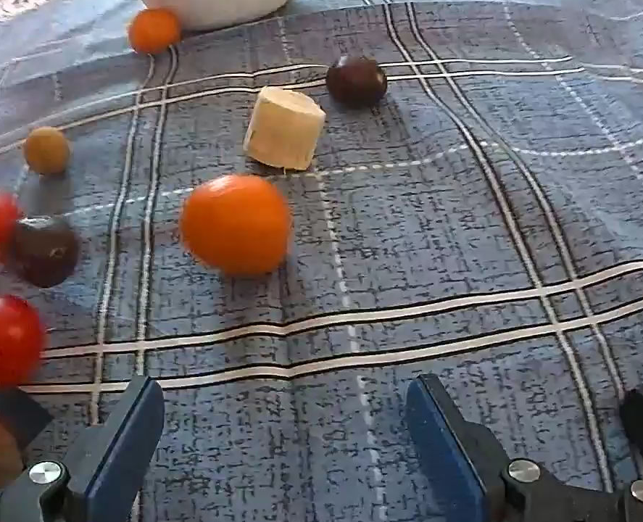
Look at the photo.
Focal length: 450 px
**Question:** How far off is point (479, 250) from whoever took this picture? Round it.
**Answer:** 0.14 m

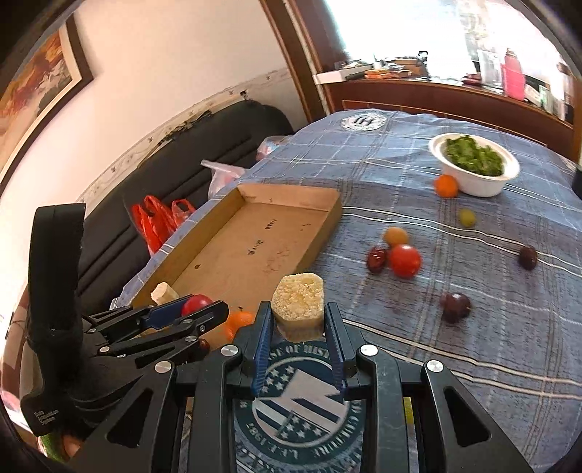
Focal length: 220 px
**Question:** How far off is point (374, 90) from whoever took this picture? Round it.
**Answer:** 0.73 m

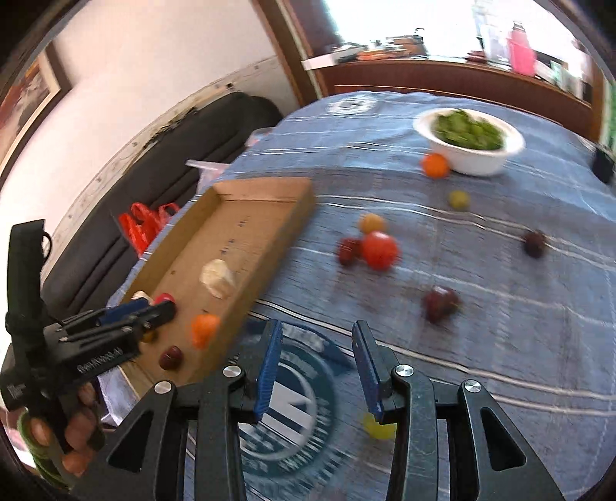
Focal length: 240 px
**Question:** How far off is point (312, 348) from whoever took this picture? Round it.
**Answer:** 0.18 m

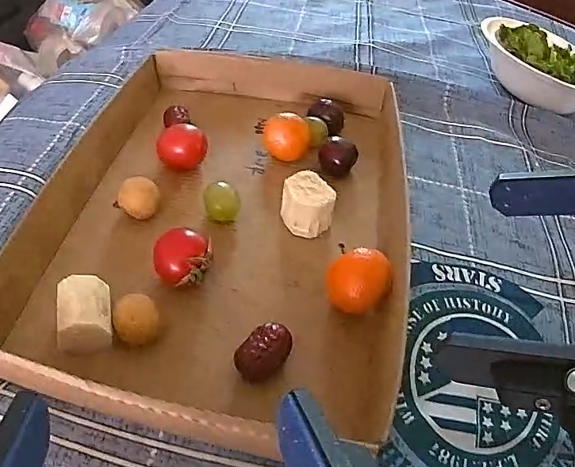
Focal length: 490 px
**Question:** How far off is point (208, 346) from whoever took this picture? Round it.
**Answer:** 0.24 m

